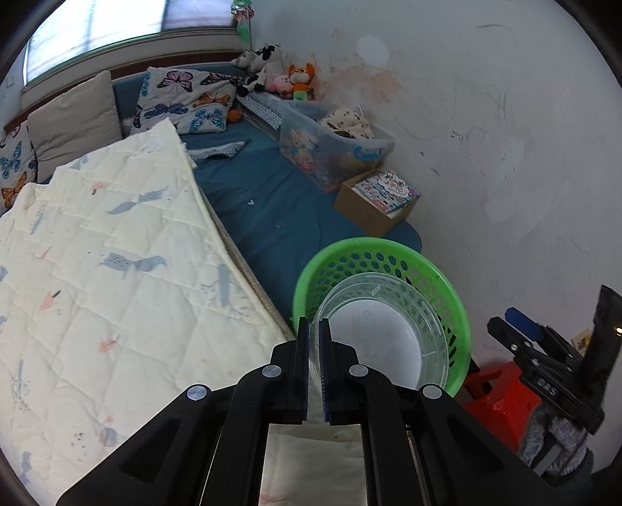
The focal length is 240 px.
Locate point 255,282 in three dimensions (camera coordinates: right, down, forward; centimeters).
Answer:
(-5.7, 1.8, 24.5)

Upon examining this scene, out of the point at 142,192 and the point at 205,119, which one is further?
the point at 205,119

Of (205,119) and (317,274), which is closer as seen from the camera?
(317,274)

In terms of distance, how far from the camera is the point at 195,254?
0.232 meters

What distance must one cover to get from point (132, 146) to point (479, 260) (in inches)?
41.60

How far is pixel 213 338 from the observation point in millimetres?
187

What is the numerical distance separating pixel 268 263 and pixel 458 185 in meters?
0.697

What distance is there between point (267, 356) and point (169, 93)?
1432mm

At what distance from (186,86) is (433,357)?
152.1 cm

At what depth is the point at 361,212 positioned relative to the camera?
771mm

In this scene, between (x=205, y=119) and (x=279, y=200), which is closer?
(x=279, y=200)

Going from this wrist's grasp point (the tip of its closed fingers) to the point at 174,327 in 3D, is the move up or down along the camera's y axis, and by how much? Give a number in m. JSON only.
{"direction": "down", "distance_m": 0.020}

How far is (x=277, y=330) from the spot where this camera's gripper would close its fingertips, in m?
0.086

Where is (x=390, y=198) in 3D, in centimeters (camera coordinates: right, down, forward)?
(28.8, -24.1, 81.0)

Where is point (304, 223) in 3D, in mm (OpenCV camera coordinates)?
(-19, -131, 752)

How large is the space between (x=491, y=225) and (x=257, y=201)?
2.671 ft

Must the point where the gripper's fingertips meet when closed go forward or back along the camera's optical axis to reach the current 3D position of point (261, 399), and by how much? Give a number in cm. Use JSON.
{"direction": "back", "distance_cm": 6.7}

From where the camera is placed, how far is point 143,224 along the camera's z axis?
0.238 meters

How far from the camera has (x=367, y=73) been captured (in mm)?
771

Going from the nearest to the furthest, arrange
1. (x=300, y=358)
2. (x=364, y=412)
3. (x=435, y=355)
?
(x=364, y=412) < (x=300, y=358) < (x=435, y=355)

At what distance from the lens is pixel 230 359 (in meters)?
0.180

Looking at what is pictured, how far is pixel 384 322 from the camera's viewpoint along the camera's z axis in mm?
150

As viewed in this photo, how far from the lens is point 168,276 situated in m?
0.209

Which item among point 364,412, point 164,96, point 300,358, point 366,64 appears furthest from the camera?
point 164,96

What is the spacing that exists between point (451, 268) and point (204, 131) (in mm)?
1334

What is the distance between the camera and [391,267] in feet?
1.293

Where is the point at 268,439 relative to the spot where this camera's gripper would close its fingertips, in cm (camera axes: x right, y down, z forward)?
(-3.2, 10.1, 1.8)
